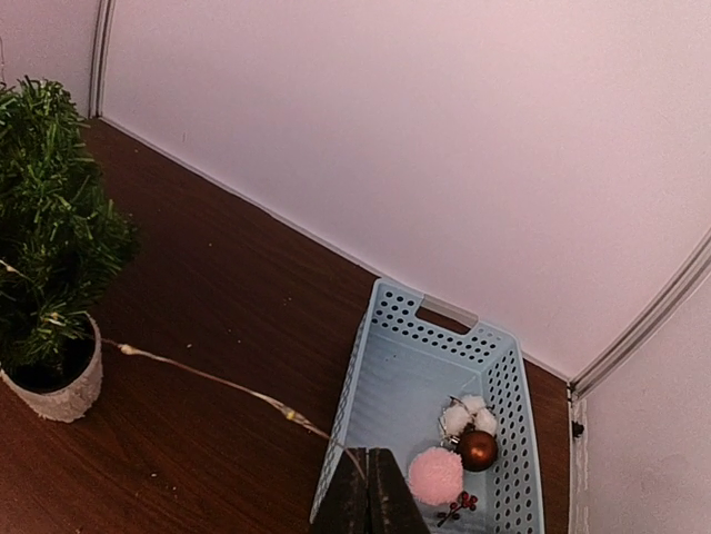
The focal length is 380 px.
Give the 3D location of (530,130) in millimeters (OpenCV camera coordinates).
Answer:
(228, -180, 451)

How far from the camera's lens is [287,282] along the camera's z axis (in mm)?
516

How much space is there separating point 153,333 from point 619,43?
2.195 feet

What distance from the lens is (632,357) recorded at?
19.83 inches

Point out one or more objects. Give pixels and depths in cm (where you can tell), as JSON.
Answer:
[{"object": "tree", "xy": [44, 211], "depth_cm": 15.0}, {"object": "brown ball", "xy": [479, 450], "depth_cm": 35.9}, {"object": "pink pom-pom", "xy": [434, 475], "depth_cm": 32.2}, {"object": "thin light wire", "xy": [291, 415]}]

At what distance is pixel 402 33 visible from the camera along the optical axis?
1.462ft

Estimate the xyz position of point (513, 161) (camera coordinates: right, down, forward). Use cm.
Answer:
(21.1, -14.2, 47.9)

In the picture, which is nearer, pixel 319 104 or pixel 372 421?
pixel 372 421

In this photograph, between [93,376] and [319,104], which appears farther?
[319,104]

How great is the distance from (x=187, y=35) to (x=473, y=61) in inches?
19.56

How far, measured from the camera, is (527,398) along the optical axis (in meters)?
0.384

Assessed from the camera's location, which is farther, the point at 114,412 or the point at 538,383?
the point at 538,383

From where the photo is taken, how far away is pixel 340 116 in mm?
533

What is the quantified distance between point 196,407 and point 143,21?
714mm

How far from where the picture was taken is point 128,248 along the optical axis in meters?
0.216

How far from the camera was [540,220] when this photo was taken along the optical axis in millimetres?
503

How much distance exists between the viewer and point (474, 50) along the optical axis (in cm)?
42.5

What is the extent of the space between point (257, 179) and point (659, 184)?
0.647 metres
